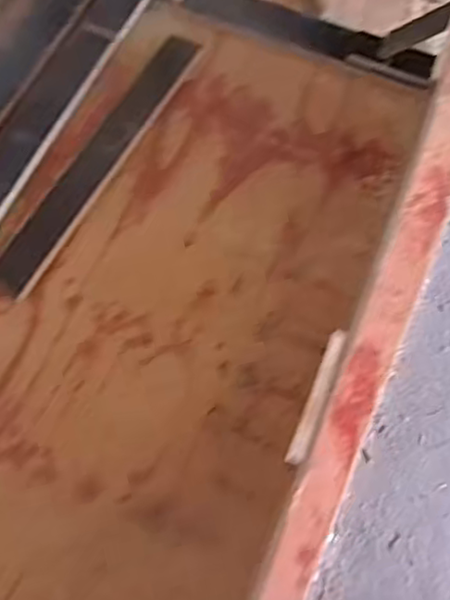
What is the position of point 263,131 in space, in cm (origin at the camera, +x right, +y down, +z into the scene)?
(6.6, -26.0, 111.6)

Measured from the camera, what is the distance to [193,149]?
3.565ft

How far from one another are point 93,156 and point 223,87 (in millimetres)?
241

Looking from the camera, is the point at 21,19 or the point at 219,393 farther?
the point at 21,19

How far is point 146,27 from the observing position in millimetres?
1164

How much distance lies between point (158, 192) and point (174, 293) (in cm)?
16.8

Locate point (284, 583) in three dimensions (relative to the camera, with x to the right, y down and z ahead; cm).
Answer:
(7.1, 34.3, 77.8)

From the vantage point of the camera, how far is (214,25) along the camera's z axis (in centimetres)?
118.6

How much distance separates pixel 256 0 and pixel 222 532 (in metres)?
0.888

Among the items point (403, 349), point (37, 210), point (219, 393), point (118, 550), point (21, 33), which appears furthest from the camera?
point (403, 349)

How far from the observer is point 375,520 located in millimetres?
1421

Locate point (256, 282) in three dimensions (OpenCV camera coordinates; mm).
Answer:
(48, -21, 983)

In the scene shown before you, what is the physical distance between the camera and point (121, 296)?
97.3cm

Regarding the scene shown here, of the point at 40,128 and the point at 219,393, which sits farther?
the point at 40,128

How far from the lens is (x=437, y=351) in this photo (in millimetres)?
1618

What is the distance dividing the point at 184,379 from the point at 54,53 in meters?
0.565

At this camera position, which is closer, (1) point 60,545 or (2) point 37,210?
(1) point 60,545

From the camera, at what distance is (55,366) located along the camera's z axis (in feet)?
3.058

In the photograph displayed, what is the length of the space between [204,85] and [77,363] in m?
0.495

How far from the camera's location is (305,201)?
1.055 m

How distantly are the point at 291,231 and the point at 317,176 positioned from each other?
10.9 centimetres

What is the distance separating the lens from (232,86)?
1.146 m

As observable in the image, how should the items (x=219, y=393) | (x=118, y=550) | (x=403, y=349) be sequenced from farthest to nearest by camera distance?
(x=403, y=349), (x=219, y=393), (x=118, y=550)
